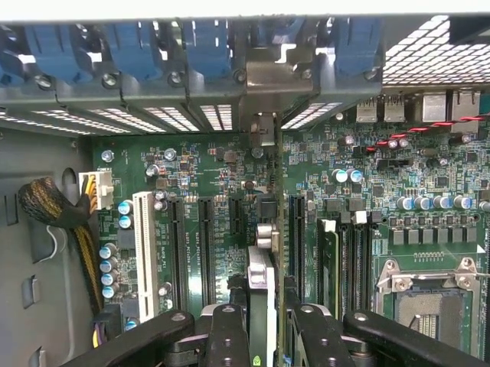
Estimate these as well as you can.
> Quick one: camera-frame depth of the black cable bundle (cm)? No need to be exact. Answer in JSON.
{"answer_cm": 13}
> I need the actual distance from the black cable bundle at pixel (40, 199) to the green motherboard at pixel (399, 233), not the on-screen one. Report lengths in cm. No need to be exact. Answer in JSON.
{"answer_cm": 21}
